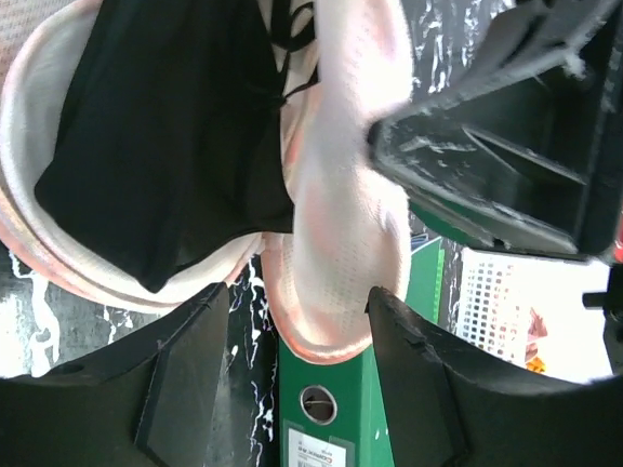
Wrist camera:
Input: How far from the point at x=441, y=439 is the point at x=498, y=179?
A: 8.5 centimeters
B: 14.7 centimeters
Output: A: 8.5 centimeters
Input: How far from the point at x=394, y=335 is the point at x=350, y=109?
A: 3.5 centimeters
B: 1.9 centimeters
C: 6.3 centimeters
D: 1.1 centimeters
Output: C: 6.3 centimeters
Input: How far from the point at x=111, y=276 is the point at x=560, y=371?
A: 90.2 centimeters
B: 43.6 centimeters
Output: A: 90.2 centimeters
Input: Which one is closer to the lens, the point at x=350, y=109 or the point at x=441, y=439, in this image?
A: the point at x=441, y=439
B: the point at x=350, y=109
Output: A: the point at x=441, y=439
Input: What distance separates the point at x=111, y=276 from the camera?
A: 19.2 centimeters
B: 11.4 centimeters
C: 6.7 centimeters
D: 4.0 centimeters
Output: A: 19.2 centimeters
